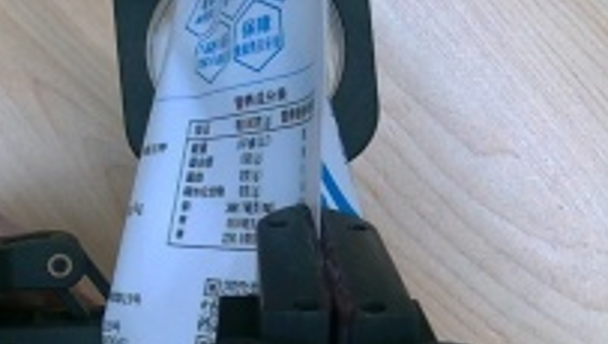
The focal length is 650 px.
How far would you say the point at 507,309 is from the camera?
274mm

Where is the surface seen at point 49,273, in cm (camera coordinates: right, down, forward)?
(-5.3, 2.1, 13.1)

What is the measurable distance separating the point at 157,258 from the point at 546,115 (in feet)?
0.65

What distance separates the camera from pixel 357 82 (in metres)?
0.19

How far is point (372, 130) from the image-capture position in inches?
7.55

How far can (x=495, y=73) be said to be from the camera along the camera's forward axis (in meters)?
0.28

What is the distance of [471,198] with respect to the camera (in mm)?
277

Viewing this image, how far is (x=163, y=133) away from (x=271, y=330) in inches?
3.38

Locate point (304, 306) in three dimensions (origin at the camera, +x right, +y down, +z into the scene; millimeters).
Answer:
(0, 17, 80)

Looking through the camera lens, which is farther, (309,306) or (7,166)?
(7,166)

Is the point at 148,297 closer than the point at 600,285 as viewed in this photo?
Yes

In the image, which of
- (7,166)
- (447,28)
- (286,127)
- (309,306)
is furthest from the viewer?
(447,28)

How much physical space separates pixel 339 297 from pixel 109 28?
0.22 m

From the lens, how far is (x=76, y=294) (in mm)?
138

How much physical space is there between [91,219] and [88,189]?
0.49 inches

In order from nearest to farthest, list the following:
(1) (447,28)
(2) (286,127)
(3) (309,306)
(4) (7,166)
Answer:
(3) (309,306) < (2) (286,127) < (4) (7,166) < (1) (447,28)

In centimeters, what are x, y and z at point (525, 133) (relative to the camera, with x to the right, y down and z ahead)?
(9.1, -1.5, 28.1)

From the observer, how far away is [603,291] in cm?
27.9

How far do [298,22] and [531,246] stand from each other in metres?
0.19

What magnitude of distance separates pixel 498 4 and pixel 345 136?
130 millimetres

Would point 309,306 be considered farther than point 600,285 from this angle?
No

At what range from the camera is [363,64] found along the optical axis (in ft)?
0.63

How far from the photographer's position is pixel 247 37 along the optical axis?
13.5 centimetres
